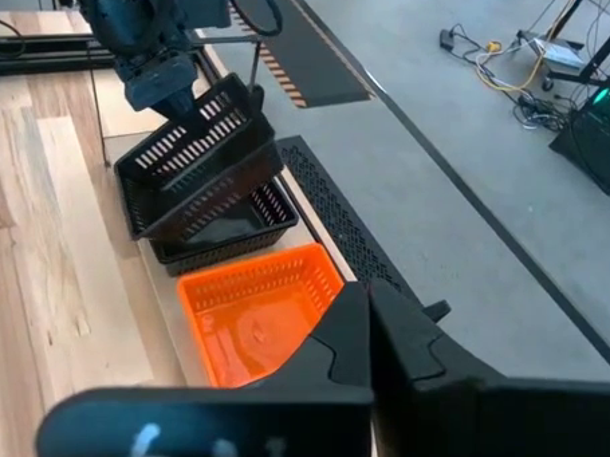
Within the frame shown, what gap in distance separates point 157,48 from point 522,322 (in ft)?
5.64

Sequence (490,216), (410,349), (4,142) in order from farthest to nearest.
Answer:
(490,216) → (4,142) → (410,349)

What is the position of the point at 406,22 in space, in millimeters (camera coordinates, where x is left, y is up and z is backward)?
(-751, 1517, -3135)

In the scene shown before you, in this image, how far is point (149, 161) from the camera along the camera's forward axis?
19.64 inches

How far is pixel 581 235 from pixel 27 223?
2324 millimetres

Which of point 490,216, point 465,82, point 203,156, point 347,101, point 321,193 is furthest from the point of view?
point 465,82

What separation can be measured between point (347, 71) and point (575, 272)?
1604 millimetres

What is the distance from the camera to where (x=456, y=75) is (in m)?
2.81

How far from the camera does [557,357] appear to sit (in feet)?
5.29

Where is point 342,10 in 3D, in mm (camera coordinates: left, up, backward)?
(-266, 1533, -3009)

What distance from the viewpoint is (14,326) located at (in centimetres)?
44.9

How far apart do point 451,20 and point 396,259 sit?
2.50 metres

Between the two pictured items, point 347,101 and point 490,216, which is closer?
point 490,216

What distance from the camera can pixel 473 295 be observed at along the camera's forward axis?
1.71 meters

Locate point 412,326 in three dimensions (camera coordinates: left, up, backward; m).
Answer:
(-0.020, -0.018, -0.078)

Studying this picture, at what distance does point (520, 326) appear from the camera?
1.67m

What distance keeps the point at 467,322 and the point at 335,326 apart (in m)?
1.69

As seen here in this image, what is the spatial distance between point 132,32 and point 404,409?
38.2cm

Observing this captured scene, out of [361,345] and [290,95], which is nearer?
[361,345]

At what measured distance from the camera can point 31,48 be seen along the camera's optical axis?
27.64 inches

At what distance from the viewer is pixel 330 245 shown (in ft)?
1.93

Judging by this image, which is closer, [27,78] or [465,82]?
[27,78]

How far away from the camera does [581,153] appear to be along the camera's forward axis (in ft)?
7.96
